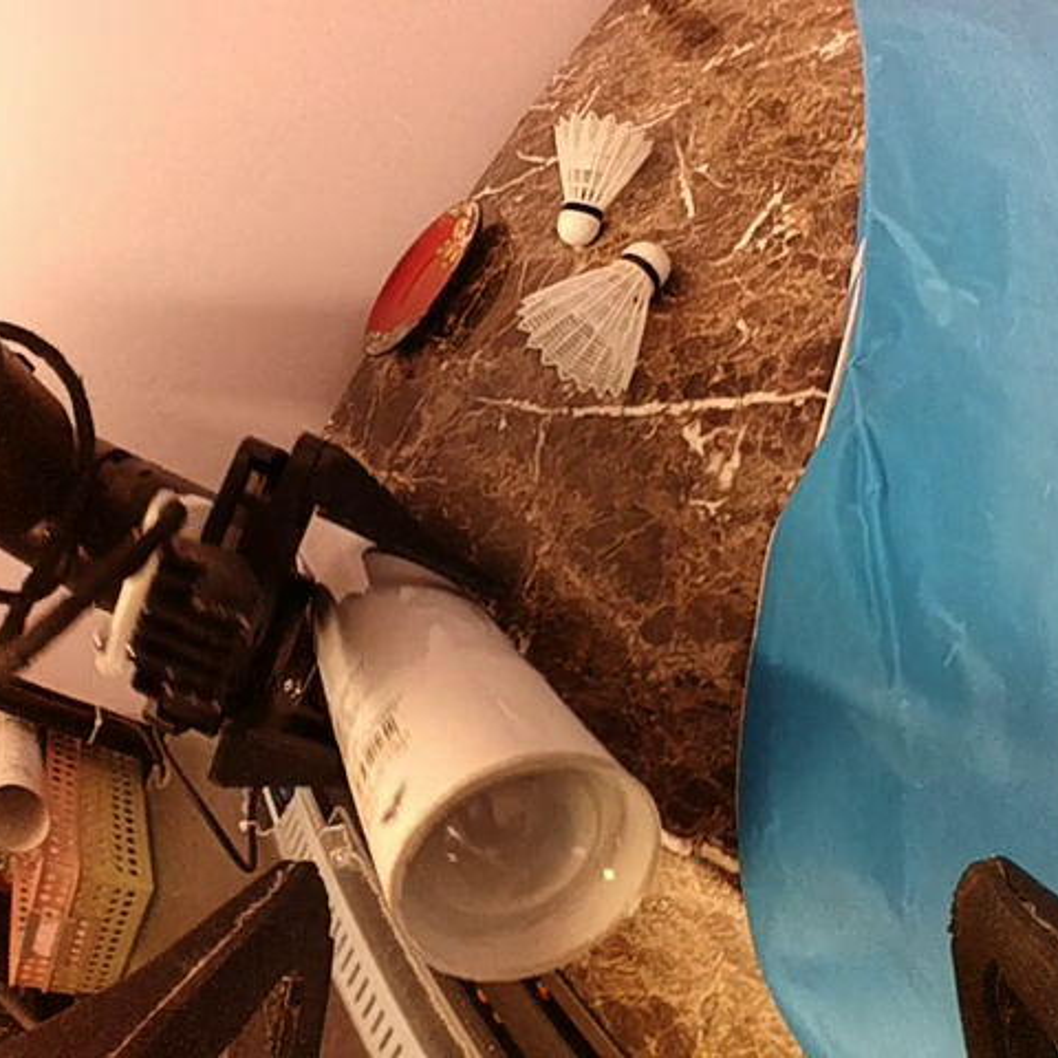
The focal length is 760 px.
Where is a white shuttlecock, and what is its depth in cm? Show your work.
Position in the image: (583, 320)
Edges: (542, 288), (644, 325)
Span in the image = sqrt((644 - 542)^2 + (325 - 288)^2) = 109 px
Actual span ≈ 5.1 cm
Distance = focal length * actual span / span in the image = 760 * 5.1 / 109 = 35.6 cm
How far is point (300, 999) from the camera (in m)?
0.083
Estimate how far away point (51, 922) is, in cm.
48.6
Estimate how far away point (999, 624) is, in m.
0.183
